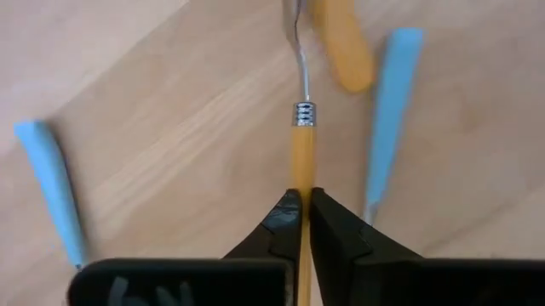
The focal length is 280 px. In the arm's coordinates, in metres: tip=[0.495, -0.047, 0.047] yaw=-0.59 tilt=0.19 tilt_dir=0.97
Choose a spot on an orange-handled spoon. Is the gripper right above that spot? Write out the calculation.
Orange-handled spoon: at (301, 161)
Going straight down, the gripper lands at: (293, 176)
Error right in the picture: about 0.000 m
Error up in the picture: about 0.018 m
Picture right, in the arm's axes = (cos(yaw), sin(yaw)) = (cos(-0.59), sin(-0.59)) = (0.831, -0.556)
Picture up, in the arm's axes = (-sin(yaw), cos(yaw)) = (0.556, 0.831)
Move = error right * picture right + error up * picture up = 0.000 * (0.831, -0.556) + 0.018 * (0.556, 0.831) = (0.010, 0.015) m
New position = tip + move = (0.495, -0.047) + (0.010, 0.015) = (0.505, -0.032) m
Distance to move = sqrt(0.010^2 + 0.015^2) = 0.018 m
Lined up (within 0.02 m)? 0.018 < 0.02, so yes
